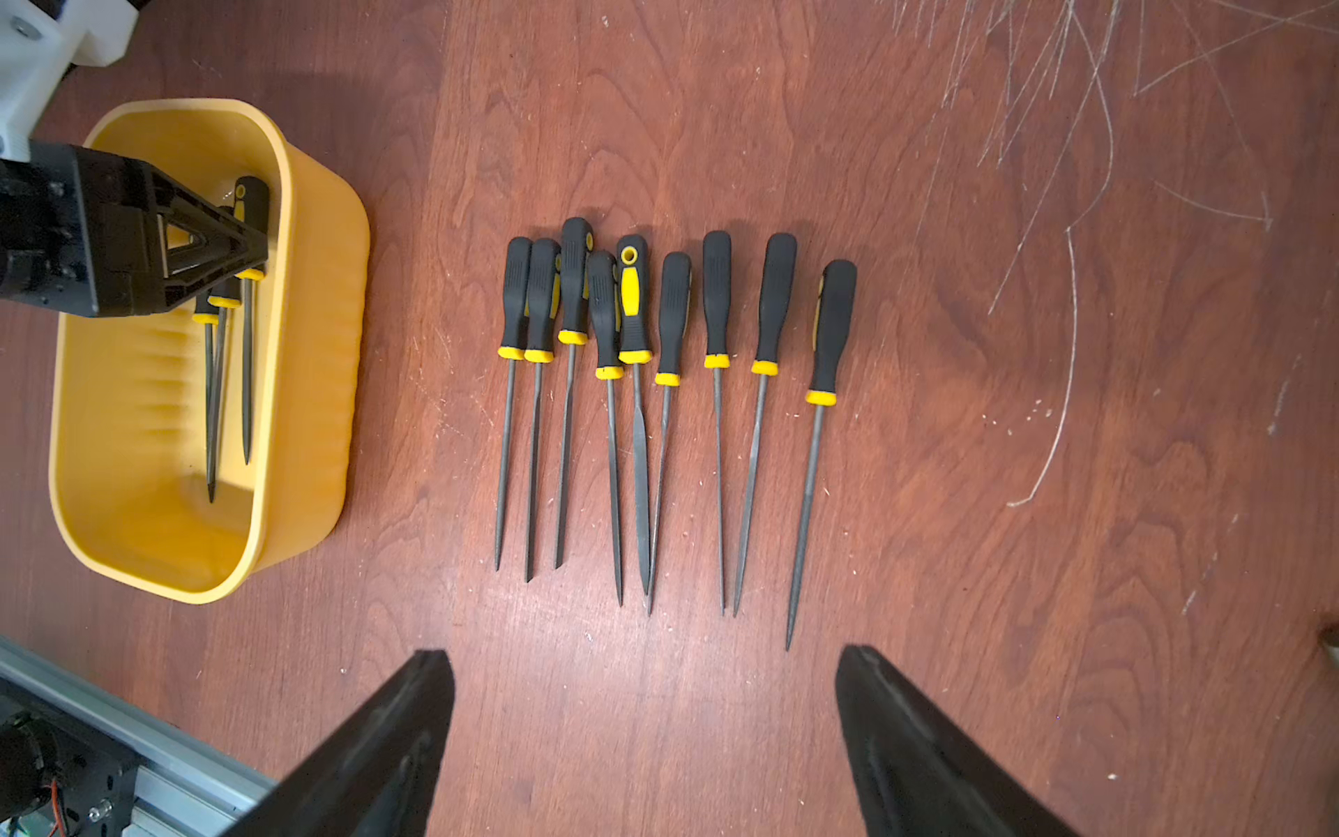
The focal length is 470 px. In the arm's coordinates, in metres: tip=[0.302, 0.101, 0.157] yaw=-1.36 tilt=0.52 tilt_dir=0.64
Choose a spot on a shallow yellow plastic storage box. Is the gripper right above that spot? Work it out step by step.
Shallow yellow plastic storage box: pixel (141, 524)
Where the gripper would land: (717, 522)
Offset right in the image ≈ -0.361 m
Offset up in the image ≈ -0.018 m
Image right, in the arm's axes = (cos(yaw), sin(yaw)) = (cos(-1.36), sin(-1.36)) = (0.209, -0.978)
Image up, in the arm's axes = (-sin(yaw), cos(yaw)) = (0.978, 0.209)
Move = offset right × image right + offset up × image up = -0.361 × (0.209, -0.978) + (-0.018) × (0.978, 0.209) = (-0.093, 0.349) m
Goal = tip + move = (0.302, 0.101) + (-0.093, 0.349) = (0.209, 0.450) m
Distance to move = √((-0.093)² + 0.349²) = 0.361 m
Lined up (within 0.02 m)? 0.361 ≥ 0.02, so no
